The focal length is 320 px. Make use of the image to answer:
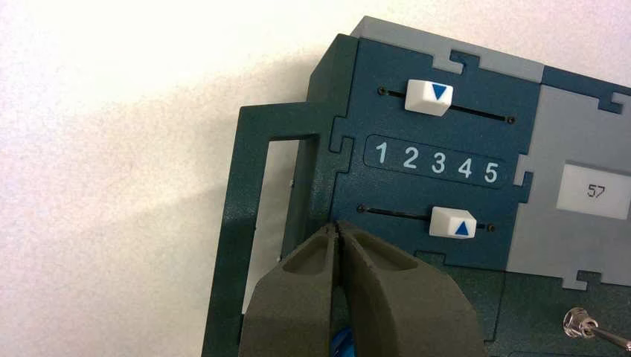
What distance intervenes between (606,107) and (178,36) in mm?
253

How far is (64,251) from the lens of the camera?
8.06 inches

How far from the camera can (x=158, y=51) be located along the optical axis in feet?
0.670

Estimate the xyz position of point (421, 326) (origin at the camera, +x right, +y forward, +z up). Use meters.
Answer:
(0.023, 0.069, -0.032)

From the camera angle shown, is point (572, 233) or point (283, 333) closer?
point (283, 333)

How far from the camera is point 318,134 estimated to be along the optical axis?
0.484 ft

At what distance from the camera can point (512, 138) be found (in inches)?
6.41

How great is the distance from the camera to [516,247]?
0.550ft

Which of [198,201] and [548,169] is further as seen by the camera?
[198,201]

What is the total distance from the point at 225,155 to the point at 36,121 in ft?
0.376

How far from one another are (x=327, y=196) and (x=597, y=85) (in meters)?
0.159

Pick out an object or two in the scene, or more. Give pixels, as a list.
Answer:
- handle (254,224)

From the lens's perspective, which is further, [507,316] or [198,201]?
[198,201]

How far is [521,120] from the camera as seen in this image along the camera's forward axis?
0.536 feet

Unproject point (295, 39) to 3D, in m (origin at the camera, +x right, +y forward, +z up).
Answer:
(-0.013, 0.218, 0.095)

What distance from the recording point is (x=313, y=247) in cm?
10.7

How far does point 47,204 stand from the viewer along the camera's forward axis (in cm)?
20.1

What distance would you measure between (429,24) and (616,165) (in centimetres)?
14.5
